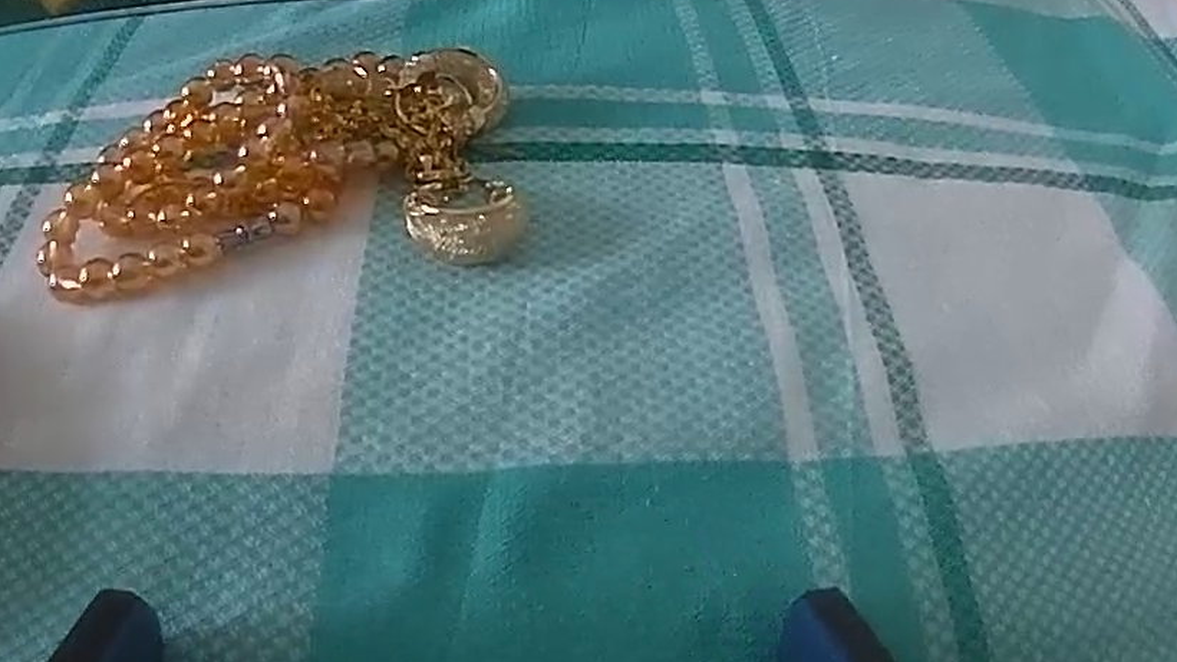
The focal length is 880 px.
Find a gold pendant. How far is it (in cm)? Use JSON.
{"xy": [477, 223], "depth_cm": 16.2}
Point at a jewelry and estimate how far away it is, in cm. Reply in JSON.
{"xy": [253, 151], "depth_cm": 16.5}
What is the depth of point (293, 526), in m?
0.129
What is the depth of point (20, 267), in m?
0.166
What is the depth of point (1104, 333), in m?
0.151
